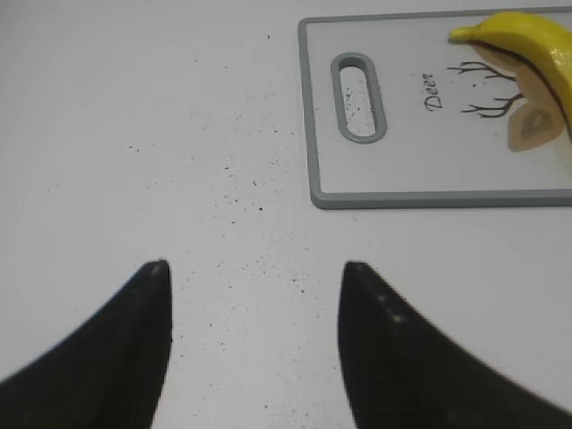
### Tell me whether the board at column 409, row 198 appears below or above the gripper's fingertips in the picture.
Above

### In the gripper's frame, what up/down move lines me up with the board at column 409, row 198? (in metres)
Down by 0.086 m

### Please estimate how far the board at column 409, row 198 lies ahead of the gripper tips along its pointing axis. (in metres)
0.250 m

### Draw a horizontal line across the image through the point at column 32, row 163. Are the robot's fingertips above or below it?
Below

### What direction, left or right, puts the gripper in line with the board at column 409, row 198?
Right

